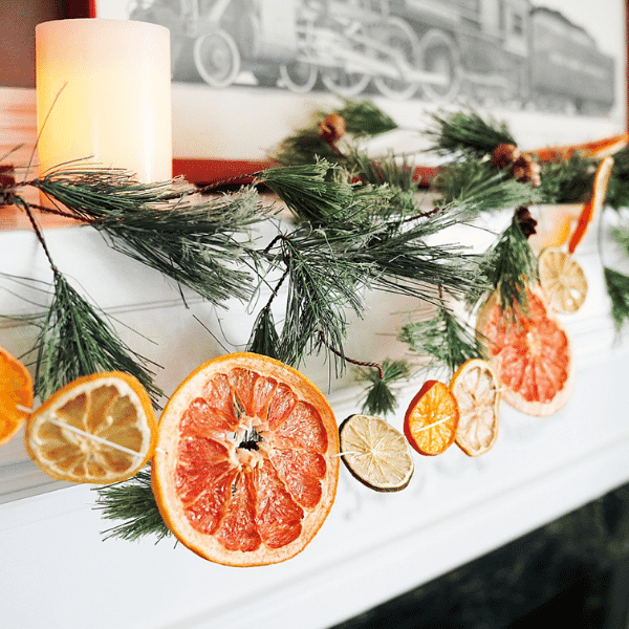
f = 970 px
The real width of the white pillar candle @ (105, 94) is roughly 8 centimeters.
The range from the camera to the white pillar candle @ (105, 94) is 54 centimeters.
